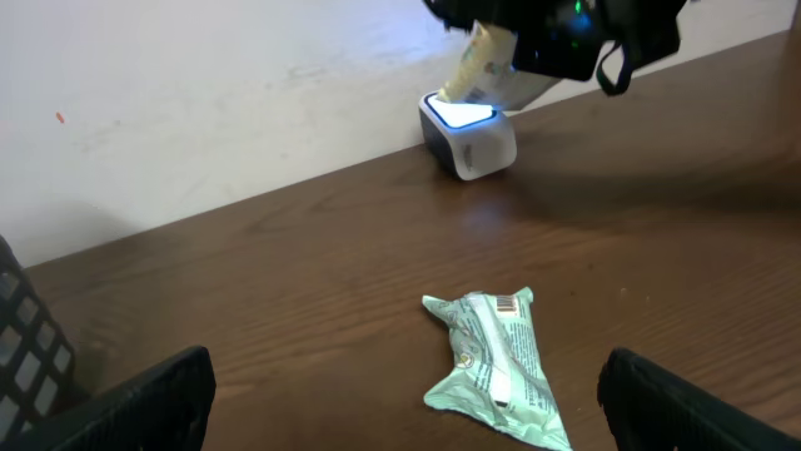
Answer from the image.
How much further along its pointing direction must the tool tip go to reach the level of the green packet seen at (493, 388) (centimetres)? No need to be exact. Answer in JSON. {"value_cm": 10}
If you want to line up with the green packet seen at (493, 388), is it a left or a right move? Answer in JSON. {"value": "right"}
